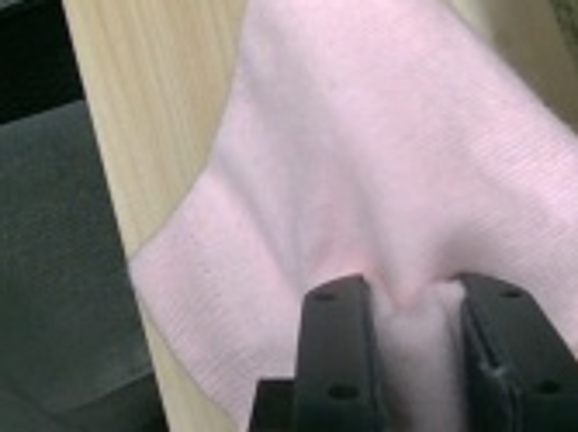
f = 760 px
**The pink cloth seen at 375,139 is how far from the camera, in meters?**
0.098

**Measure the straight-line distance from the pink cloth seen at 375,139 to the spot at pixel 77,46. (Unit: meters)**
0.232

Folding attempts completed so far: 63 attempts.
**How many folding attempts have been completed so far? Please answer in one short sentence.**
A total of 63 folding attempts have been completed so far.

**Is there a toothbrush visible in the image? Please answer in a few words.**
No, there is not.

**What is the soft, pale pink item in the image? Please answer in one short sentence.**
It is a piece of fabric.

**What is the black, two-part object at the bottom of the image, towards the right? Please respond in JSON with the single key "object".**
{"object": "gripper"}

